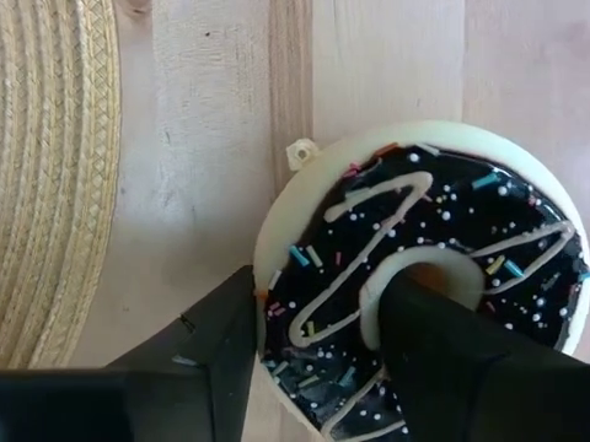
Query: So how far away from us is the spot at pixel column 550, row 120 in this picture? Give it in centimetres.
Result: ~11.9 centimetres
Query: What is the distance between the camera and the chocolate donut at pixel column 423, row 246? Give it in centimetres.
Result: ~8.8 centimetres
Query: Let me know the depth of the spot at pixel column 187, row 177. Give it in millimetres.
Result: ~111 millimetres
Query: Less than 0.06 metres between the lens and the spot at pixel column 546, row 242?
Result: no
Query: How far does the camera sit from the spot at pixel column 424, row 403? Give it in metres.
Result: ~0.077 metres
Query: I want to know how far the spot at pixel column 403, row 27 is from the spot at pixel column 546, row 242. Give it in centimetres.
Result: ~6.9 centimetres
